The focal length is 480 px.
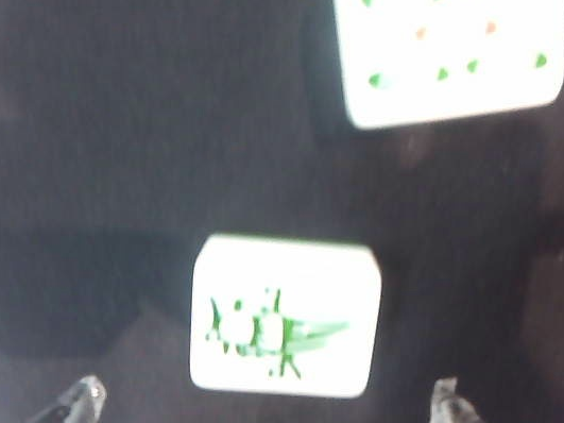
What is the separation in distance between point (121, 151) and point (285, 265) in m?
0.05

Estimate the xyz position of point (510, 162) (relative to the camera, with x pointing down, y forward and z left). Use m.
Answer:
(-0.013, 0.125, -0.060)

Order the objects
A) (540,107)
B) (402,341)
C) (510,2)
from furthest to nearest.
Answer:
(402,341), (540,107), (510,2)

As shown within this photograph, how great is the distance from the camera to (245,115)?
0.409 feet

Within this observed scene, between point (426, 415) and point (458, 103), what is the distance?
98 mm

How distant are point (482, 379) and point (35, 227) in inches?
5.35

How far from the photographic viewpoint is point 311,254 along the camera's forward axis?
0.12 meters

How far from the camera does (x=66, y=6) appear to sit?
12.0 cm

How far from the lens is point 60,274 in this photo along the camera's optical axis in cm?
13.9

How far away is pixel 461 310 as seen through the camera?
0.451 feet

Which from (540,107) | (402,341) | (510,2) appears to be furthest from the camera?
(402,341)

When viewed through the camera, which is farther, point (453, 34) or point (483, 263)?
point (483, 263)

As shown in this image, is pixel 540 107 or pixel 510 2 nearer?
pixel 510 2

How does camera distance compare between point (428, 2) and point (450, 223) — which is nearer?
point (428, 2)

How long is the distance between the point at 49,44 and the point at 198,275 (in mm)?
68

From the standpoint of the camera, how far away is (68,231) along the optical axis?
0.444 ft

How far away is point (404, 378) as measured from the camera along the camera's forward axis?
5.68 inches

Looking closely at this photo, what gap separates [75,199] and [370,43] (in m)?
0.09

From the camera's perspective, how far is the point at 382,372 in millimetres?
144

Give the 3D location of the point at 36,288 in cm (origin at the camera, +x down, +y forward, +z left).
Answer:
(2.2, 14.1, 6.9)

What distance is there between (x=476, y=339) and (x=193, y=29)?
11.6 cm

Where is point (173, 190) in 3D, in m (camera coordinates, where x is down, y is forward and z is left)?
(-0.006, 0.131, 0.029)

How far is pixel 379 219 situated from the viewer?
0.13 meters
